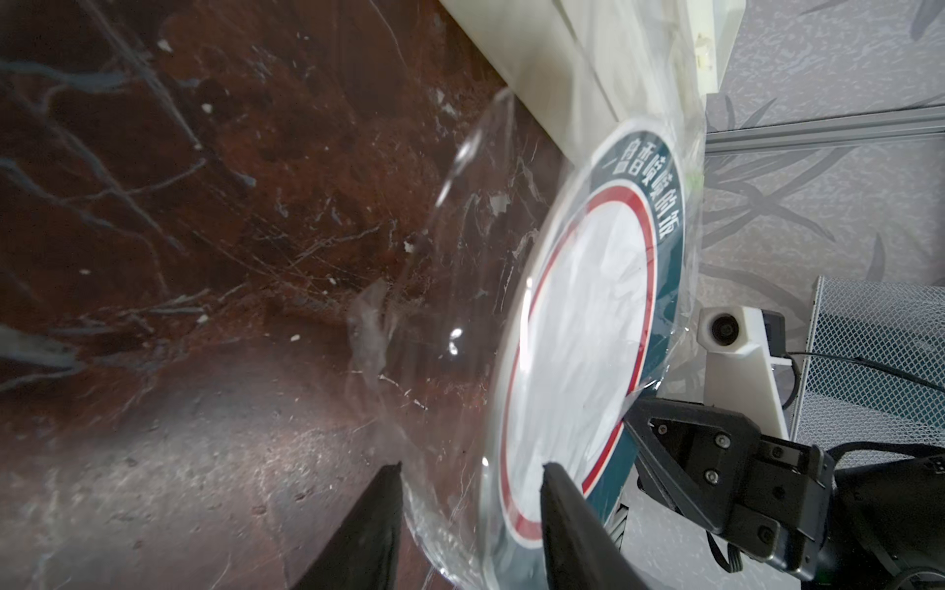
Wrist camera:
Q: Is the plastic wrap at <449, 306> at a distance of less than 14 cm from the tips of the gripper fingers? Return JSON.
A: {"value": true}
